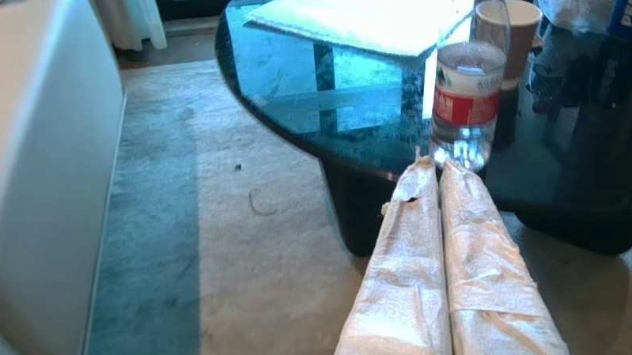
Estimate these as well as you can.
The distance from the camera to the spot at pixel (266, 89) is 68.7 centimetres.
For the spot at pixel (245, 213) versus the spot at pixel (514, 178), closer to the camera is the spot at pixel (514, 178).
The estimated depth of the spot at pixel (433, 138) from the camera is 51.5 centimetres.
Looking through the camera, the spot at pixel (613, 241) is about 93.5 centimetres away.
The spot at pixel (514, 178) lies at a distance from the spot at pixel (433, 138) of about 9.7 centimetres.
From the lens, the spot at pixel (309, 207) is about 116.0 centimetres away.
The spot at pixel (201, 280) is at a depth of 102.4 centimetres.
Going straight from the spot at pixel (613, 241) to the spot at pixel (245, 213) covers 77.3 centimetres.
